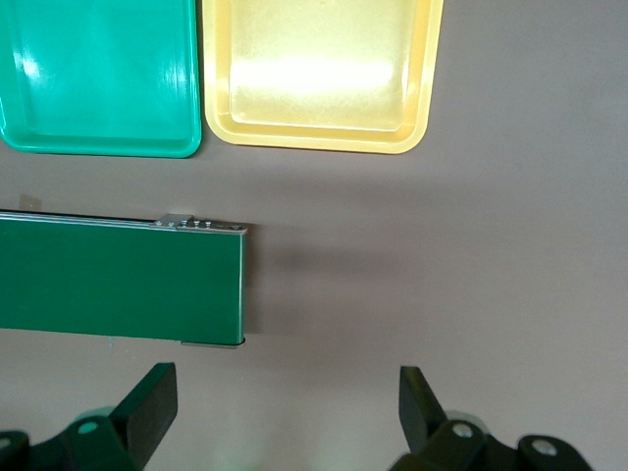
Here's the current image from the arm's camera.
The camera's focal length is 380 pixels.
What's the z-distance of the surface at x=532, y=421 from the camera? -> 60 cm.
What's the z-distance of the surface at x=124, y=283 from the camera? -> 47 cm.
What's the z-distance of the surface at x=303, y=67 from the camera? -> 46 cm.
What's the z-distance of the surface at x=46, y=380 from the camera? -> 60 cm.
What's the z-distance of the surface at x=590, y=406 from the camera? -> 59 cm.
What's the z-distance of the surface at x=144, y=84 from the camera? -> 47 cm.
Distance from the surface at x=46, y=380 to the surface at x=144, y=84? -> 49 cm.
